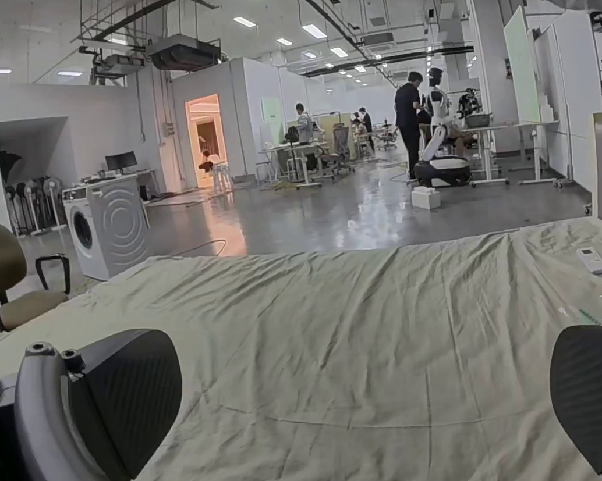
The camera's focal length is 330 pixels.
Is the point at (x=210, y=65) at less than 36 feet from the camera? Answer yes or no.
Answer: yes
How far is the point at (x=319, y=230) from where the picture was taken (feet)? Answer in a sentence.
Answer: The camera sees the point at (x=319, y=230) at a depth of 10.9 feet.
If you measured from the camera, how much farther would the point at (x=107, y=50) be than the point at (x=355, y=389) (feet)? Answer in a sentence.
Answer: The depth offset of the point at (x=107, y=50) relative to the point at (x=355, y=389) is 18.2 feet.
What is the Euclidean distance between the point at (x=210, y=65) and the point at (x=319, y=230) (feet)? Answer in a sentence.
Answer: The point at (x=210, y=65) and the point at (x=319, y=230) sit about 19.8 feet from each other.
